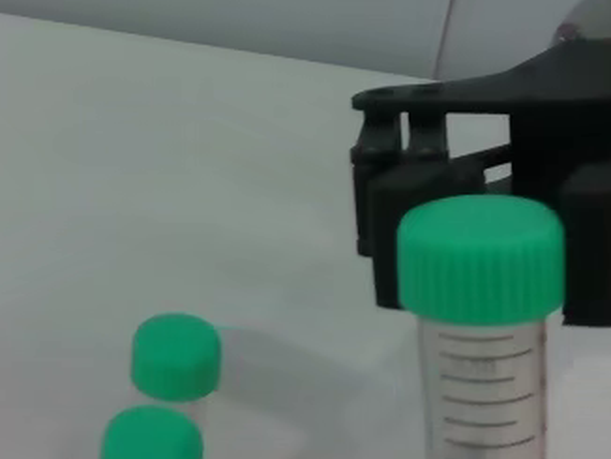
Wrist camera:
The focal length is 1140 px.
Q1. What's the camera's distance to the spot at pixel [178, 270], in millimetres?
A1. 492 mm

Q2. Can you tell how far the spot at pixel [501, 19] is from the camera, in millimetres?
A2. 720 mm

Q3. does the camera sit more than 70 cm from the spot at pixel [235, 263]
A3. no

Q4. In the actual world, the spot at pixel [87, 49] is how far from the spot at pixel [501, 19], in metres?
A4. 0.257 m

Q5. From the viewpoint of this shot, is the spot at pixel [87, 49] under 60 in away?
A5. yes

